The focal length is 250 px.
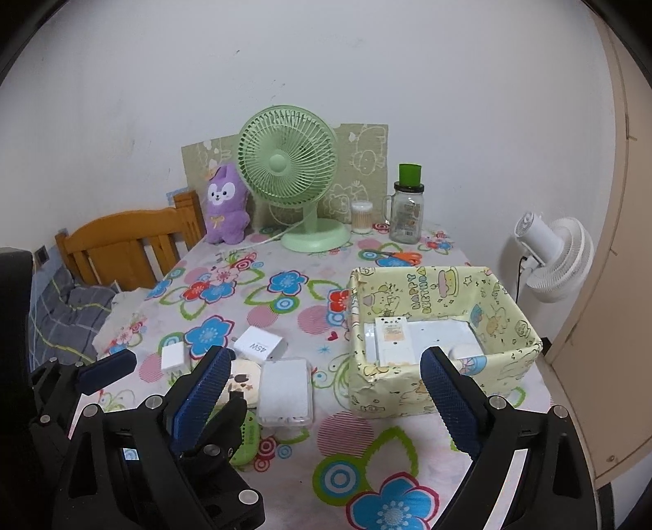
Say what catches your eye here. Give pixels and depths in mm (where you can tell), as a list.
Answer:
- white fan [557, 253]
- yellow cartoon-print box [392, 390]: 183 mm
- clear case [286, 386]

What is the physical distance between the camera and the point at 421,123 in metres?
0.568

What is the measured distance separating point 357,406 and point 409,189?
0.457 metres

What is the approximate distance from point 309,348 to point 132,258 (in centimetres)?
85.9

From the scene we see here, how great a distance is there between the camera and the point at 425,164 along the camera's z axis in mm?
626

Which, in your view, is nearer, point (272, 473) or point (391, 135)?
point (272, 473)

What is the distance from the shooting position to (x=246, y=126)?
0.426 metres

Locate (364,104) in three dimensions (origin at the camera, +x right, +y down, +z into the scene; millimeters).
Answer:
(100, -416, 557)

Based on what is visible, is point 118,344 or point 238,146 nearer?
point 118,344

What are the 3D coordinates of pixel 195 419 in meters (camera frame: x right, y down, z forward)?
(-0.046, 0.053, 0.068)

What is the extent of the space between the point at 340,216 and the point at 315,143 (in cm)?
31.5

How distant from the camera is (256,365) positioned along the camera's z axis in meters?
0.292

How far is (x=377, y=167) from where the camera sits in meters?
0.641

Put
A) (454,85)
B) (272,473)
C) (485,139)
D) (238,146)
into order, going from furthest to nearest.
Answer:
(485,139) > (454,85) > (238,146) > (272,473)

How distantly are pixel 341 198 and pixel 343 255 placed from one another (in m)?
0.216

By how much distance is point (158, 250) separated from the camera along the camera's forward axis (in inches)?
29.51

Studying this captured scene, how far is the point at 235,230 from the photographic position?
0.630m

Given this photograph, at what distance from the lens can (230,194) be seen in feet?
1.987
